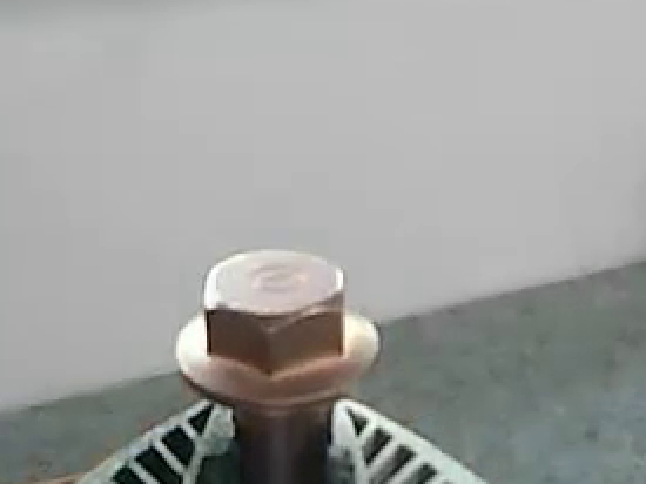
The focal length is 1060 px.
### Under 30 centimeters from the camera, the surface at (x=118, y=66)? Yes or no?
no

### At what distance from the camera does the surface at (x=489, y=191) appear in cm? Number only.
63.1

### Is the surface at (x=306, y=431) farther from the camera than the surface at (x=534, y=125), or is it the other way around?
surface at (x=534, y=125)

### In the actual world, the surface at (x=452, y=34) is how far from the surface at (x=489, y=191) in cm? Number only.
10.2

### Depth to the surface at (x=478, y=409), please. I need it in cm. Number only.
55.2

### More than 79 centimeters between the camera and the surface at (x=452, y=34)? Yes or no?
no

### Give me the depth of the surface at (x=99, y=81). I need it in cm. Number only.
50.5

### Judging from the image, how far is the surface at (x=534, y=125) from the surface at (x=99, y=81) in cm? Number only.
26.0

